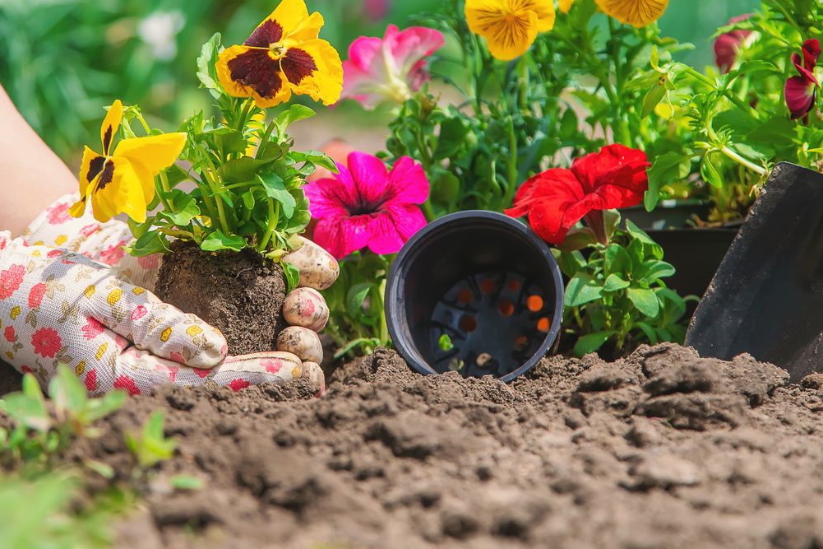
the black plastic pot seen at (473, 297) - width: 9.5 centimeters
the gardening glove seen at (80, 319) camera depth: 68.5 centimeters
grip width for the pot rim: 9.1 centimeters
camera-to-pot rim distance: 73.7 centimeters
